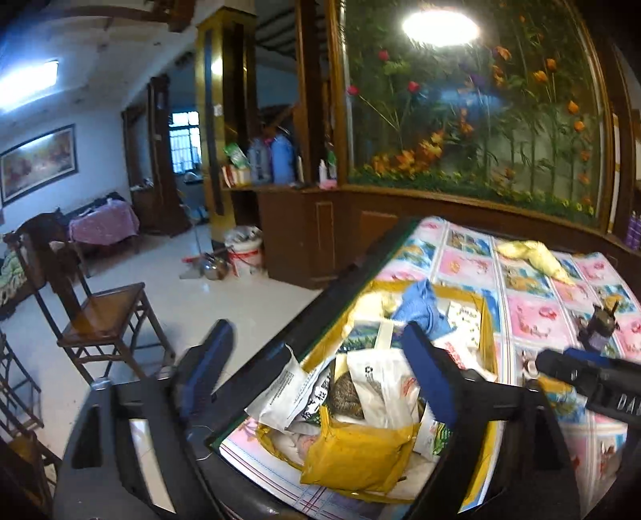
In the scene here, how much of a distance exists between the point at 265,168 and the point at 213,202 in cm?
74.9

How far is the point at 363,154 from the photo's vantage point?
4.681ft

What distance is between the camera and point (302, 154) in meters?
1.555

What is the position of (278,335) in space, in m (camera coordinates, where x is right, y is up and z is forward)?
(-0.054, -0.102, 0.331)

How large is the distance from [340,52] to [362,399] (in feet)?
5.670

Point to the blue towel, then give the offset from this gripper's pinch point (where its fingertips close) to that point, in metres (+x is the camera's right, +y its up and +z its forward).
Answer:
[421,308], offset (0.122, -0.020, 0.138)

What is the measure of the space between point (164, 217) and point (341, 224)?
2.696 metres

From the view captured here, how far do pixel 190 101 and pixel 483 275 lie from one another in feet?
14.865

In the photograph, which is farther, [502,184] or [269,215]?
[269,215]

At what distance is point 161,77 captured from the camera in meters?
2.213

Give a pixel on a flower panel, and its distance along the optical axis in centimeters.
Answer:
(461, 120), 101.6 centimeters

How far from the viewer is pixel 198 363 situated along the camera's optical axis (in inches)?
3.04

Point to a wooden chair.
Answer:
(92, 304)

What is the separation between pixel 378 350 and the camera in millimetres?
187

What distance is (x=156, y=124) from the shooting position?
2.477m

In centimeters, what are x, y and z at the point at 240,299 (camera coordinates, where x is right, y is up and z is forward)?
(-55.6, -26.7, 170.5)

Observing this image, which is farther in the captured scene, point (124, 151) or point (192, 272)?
point (124, 151)

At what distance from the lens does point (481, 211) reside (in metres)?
1.107

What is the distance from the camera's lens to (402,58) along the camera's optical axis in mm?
998

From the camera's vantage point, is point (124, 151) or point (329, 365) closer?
point (329, 365)
